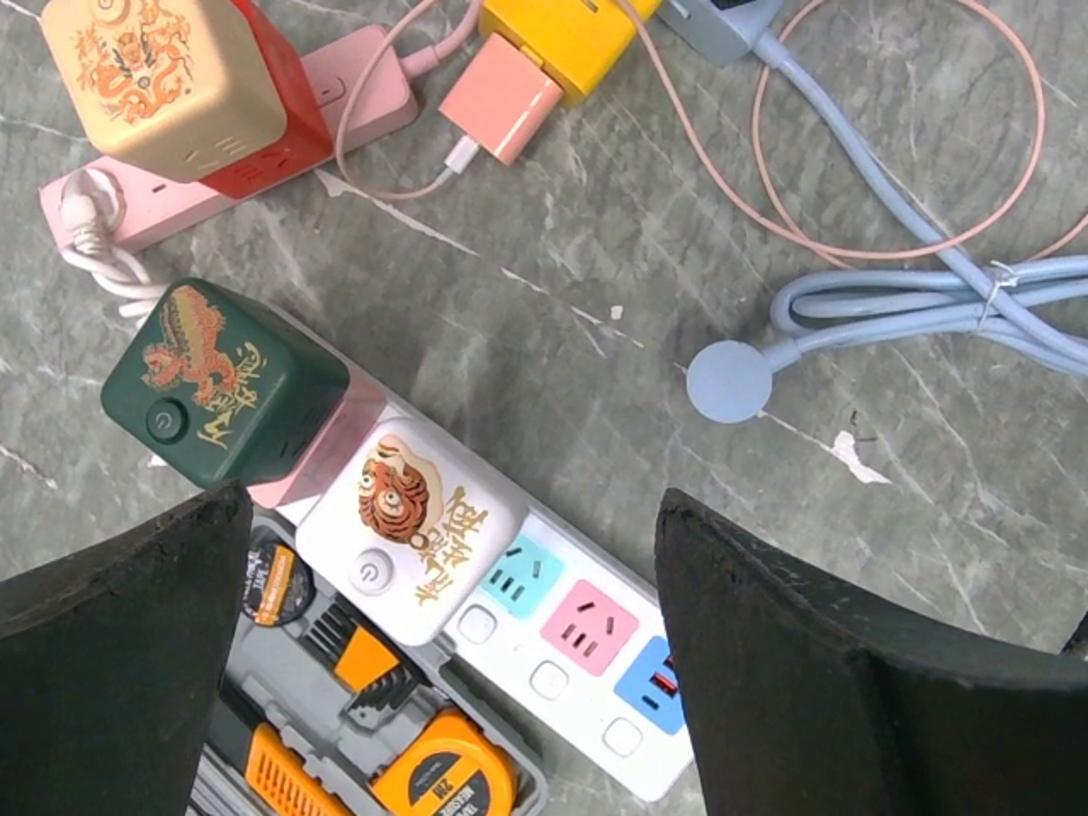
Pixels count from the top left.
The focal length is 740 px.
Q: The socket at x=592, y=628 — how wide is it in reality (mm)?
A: 34 mm
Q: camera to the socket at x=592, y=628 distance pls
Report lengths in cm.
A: 33.7 cm
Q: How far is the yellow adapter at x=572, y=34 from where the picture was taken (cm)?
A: 30.7 cm
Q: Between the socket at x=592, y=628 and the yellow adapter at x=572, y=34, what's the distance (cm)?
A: 26.0 cm
